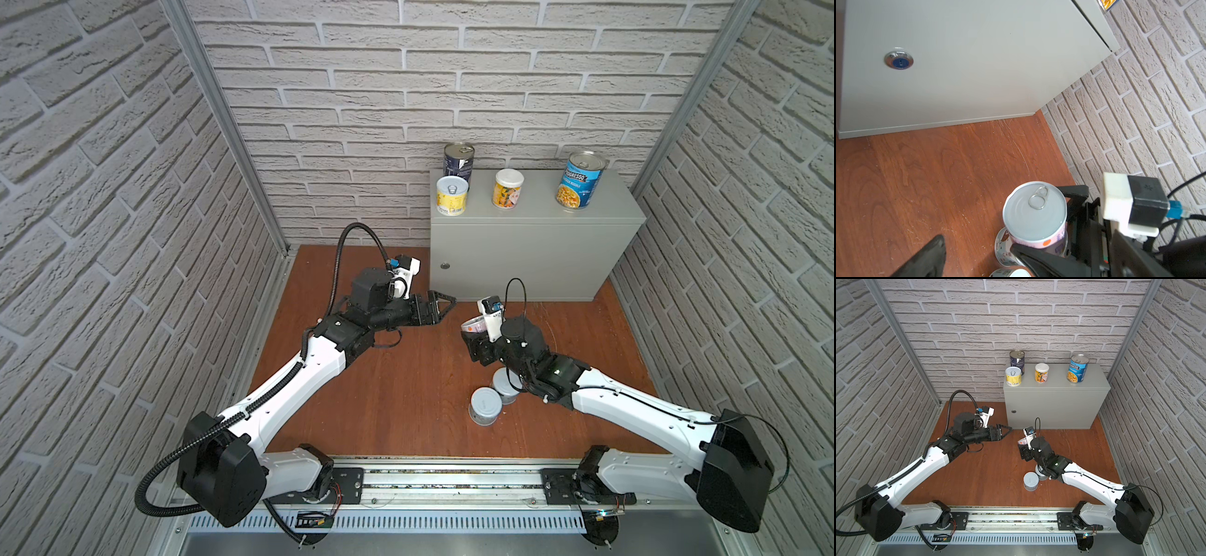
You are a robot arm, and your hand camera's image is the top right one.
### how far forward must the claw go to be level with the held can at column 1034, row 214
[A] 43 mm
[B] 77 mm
B

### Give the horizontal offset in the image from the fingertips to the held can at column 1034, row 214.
Right by 8 mm.

